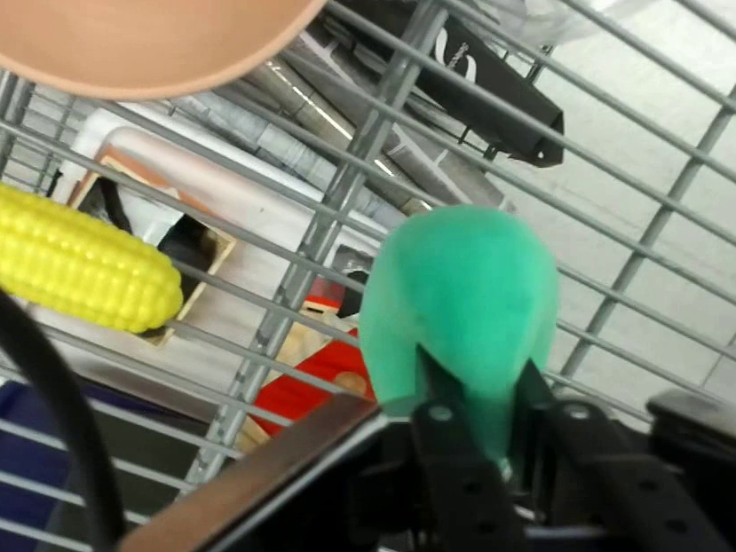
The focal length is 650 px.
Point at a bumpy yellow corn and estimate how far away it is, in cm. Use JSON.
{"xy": [62, 260], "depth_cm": 20.7}
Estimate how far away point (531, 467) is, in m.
0.137
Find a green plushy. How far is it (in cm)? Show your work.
Location: (460, 295)
Opposite edges: (369, 279), (547, 357)
Apparent span = √((547 - 369)² + (357 - 279)²) = 194 px
Real span ≈ 5.3 cm
Distance = focal length × real span / apparent span = 650 × 5.3 / 194 = 17.8 cm
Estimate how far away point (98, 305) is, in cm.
21.1
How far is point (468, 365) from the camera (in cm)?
15.4
